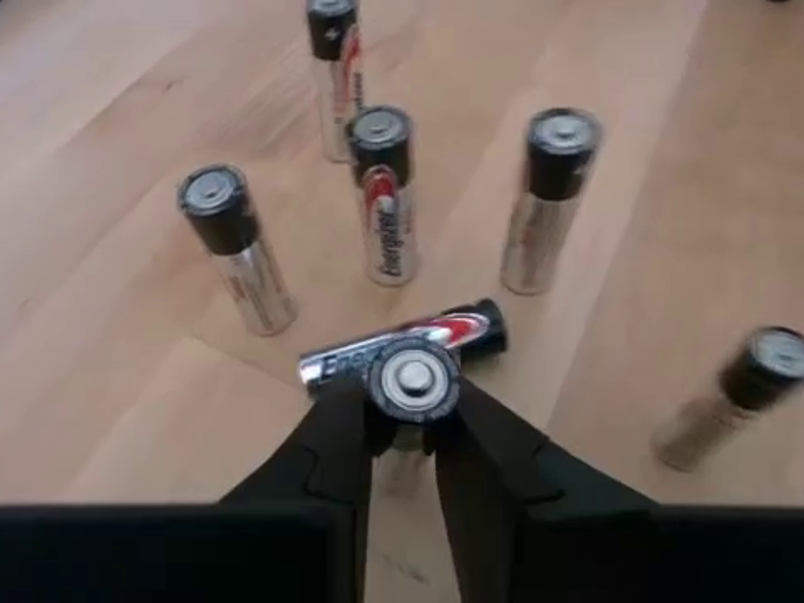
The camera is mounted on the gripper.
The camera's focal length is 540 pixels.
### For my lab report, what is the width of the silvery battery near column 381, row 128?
0.013 metres

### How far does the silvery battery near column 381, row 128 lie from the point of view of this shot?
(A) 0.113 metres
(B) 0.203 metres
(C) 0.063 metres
A

